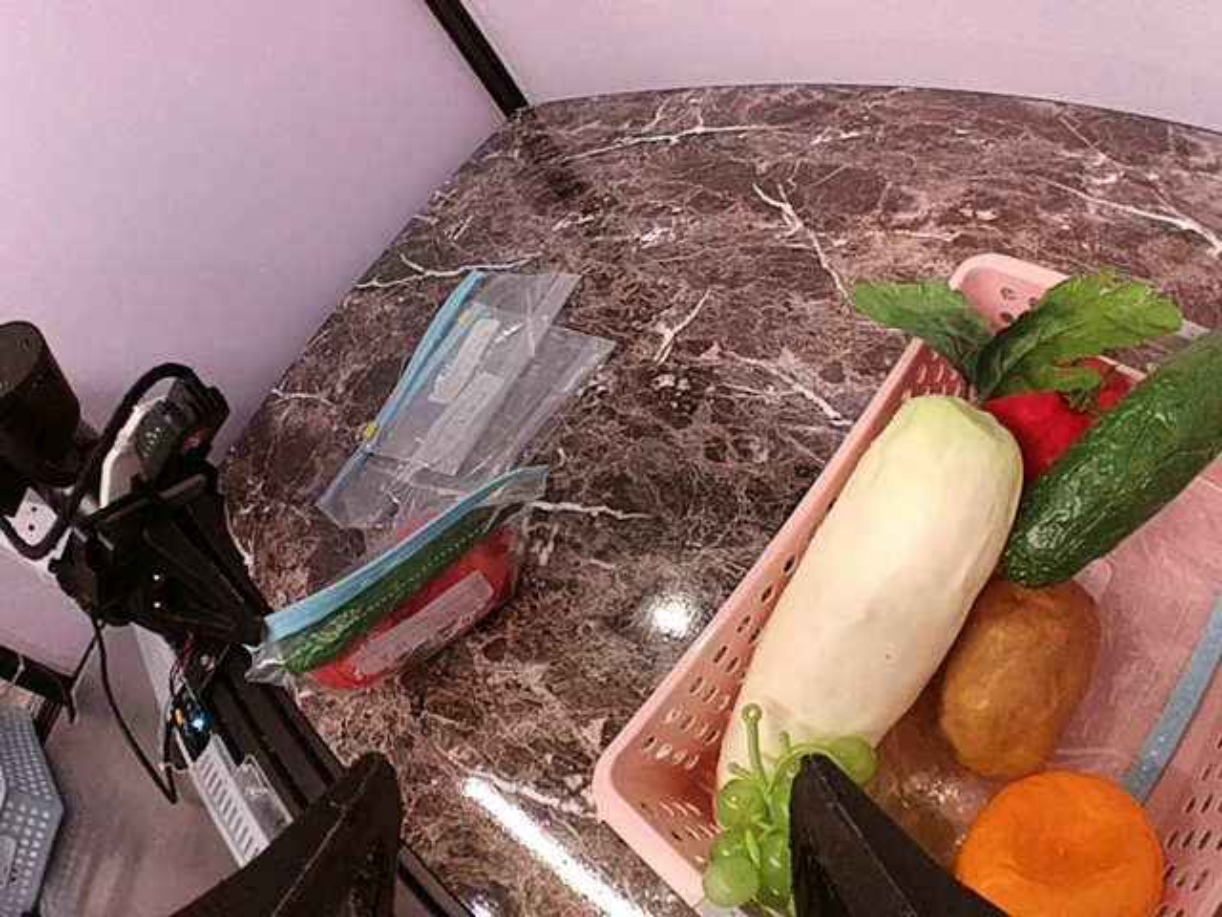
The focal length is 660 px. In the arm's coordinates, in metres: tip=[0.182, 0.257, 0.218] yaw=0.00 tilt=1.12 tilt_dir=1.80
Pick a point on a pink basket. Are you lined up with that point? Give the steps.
Pink basket: pixel (659, 755)
Spot straight below the gripper: (768, 825)
Error right in the image ≈ -0.047 m
Error up in the image ≈ 0.034 m
Image right, in the arm's axes = (cos(yaw), sin(yaw)) = (cos(0.00), sin(0.00)) = (1.000, 0.000)
Image up, in the arm's axes = (-sin(yaw), cos(yaw)) = (0.000, 1.000)
Move = error right × image right + error up × image up = -0.047 × (1.000, 0.000) + 0.034 × (0.000, 1.000) = (-0.047, 0.034) m
Target = tip + move = (0.182, 0.257) + (-0.047, 0.034) = (0.135, 0.291) m
Distance to move = √((-0.047)² + 0.034²) = 0.058 m
Lined up (within 0.02 m)? 0.058 ≥ 0.02, so no
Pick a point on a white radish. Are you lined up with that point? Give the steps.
White radish: pixel (898, 554)
Spot straight below the gripper: (768, 825)
Error right in the image ≈ 0.058 m
Error up in the image ≈ 0.080 m
Image right, in the arm's axes = (cos(yaw), sin(yaw)) = (cos(0.00), sin(0.00)) = (1.000, 0.000)
Image up, in the arm's axes = (-sin(yaw), cos(yaw)) = (0.000, 1.000)
Move = error right × image right + error up × image up = 0.058 × (1.000, 0.000) + 0.080 × (0.000, 1.000) = (0.058, 0.080) m
Target = tip + move = (0.182, 0.257) + (0.058, 0.080) = (0.240, 0.337) m
Distance to move = √(0.058² + 0.080²) = 0.099 m
Lined up (within 0.02 m)? 0.099 ≥ 0.02, so no
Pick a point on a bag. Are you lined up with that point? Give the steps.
Bag: pixel (392, 583)
Spot straight below the gripper: (768, 825)
Error right in the image ≈ -0.165 m
Error up in the image ≈ 0.117 m
Image right, in the arm's axes = (cos(yaw), sin(yaw)) = (cos(0.00), sin(0.00)) = (1.000, 0.000)
Image up, in the arm's axes = (-sin(yaw), cos(yaw)) = (0.000, 1.000)
Move = error right × image right + error up × image up = -0.165 × (1.000, 0.000) + 0.117 × (0.000, 1.000) = (-0.165, 0.117) m
Target = tip + move = (0.182, 0.257) + (-0.165, 0.117) = (0.017, 0.374) m
Distance to move = √((-0.165)² + 0.117²) = 0.202 m
Lined up (within 0.02 m)? 0.202 ≥ 0.02, so no
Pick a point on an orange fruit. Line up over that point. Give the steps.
Orange fruit: pixel (1060, 841)
Spot straight below the gripper: (768, 825)
Error right in the image ≈ 0.099 m
Error up in the image ≈ -0.025 m
Image right, in the arm's axes = (cos(yaw), sin(yaw)) = (cos(0.00), sin(0.00)) = (1.000, 0.000)
Image up, in the arm's axes = (-sin(yaw), cos(yaw)) = (0.000, 1.000)
Move = error right × image right + error up × image up = 0.099 × (1.000, 0.000) + (-0.025) × (0.000, 1.000) = (0.099, -0.025) m
Target = tip + move = (0.182, 0.257) + (0.099, -0.025) = (0.281, 0.232) m
Distance to move = √(0.099² + (-0.025)²) = 0.102 m
Already lined up (within 0.02 m)? 0.102 ≥ 0.02, so no
